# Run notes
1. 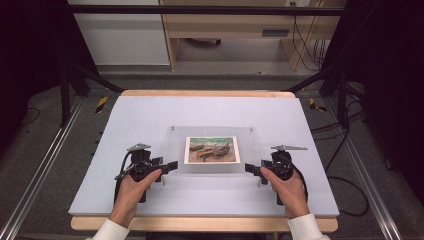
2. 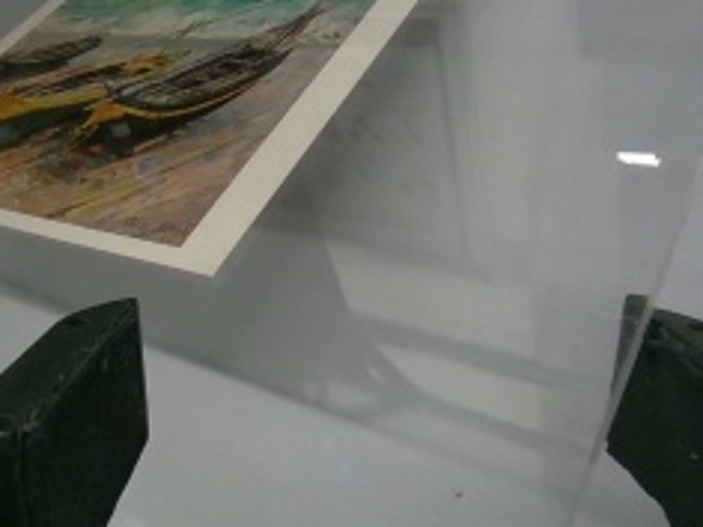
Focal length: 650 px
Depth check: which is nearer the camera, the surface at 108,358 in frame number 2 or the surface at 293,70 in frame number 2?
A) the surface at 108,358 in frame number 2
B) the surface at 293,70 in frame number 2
A
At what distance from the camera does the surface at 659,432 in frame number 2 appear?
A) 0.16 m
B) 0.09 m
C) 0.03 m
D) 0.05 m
B
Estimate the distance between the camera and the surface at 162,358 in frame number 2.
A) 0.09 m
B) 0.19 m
B
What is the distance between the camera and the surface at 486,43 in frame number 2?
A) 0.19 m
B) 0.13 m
A
